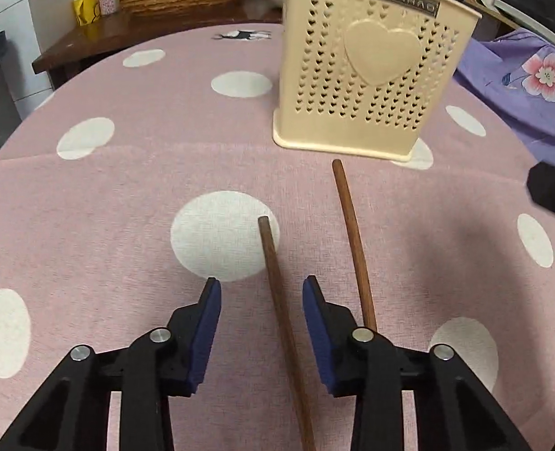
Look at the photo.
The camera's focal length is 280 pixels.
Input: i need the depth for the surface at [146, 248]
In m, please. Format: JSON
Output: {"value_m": 0.163}
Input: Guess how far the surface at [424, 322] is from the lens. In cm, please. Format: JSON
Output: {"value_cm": 15.2}
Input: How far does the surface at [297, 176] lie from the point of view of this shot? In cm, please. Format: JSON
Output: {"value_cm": 20.9}
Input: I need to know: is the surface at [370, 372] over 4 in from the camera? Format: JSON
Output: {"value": false}
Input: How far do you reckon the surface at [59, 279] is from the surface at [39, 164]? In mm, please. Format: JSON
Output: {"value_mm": 143}
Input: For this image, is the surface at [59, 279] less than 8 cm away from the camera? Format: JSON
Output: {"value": false}
